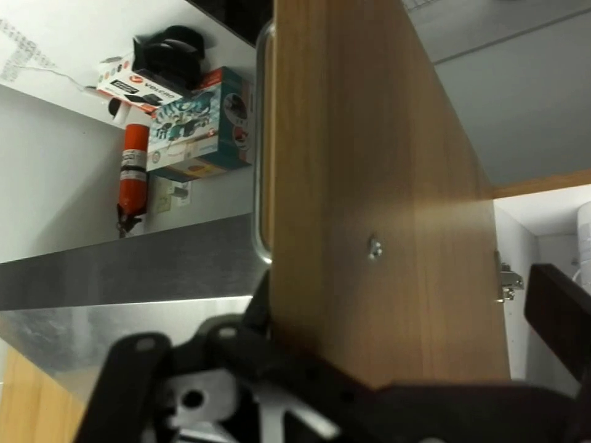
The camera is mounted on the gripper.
Q: Compute the depth of the spot at pixel (128, 349) in camera coordinates.
A: ~4.2 inches
Q: What depth would a depth sensor at the camera report for the small metal screw at (375, 248)?
A: ~6.2 inches
Q: How far is the small metal screw at (375, 248) from the spot at pixel (170, 313)?
A: ~14.7 inches
Q: Work out how far the spot at pixel (115, 362) is from the camera's viewpoint.
A: ~4.0 inches
Q: Find the distance between the spot at pixel (114, 23) and the camera.
A: ~41.9 inches
Q: Say whether the spot at pixel (140, 74) is located less than 60 inches from the camera that shot this. Write 1 for yes and 0 for no.
A: 1
